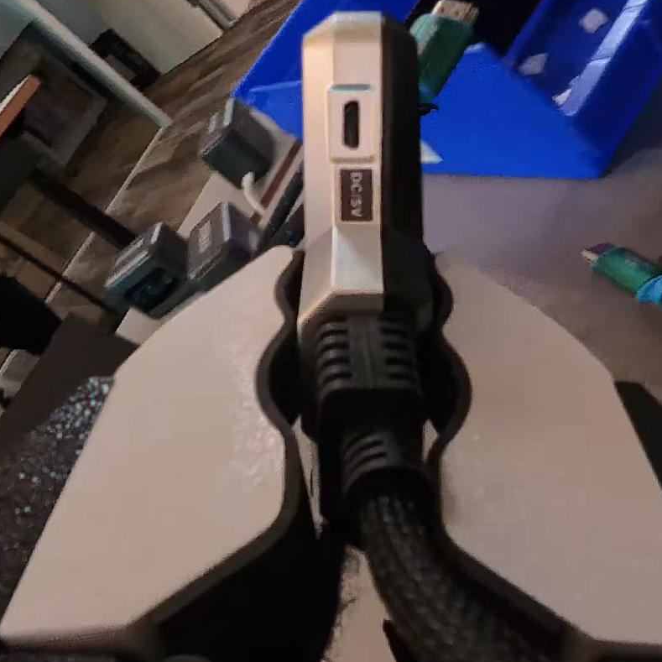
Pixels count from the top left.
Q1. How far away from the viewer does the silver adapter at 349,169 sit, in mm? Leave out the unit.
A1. 103

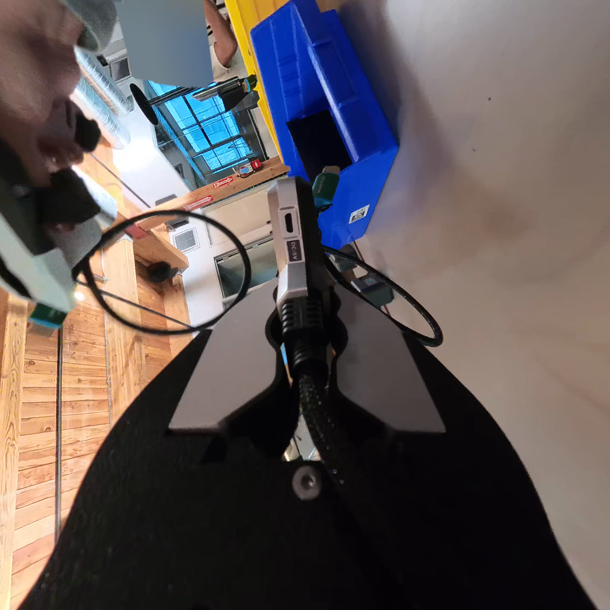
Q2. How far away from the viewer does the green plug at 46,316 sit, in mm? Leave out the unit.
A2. 182

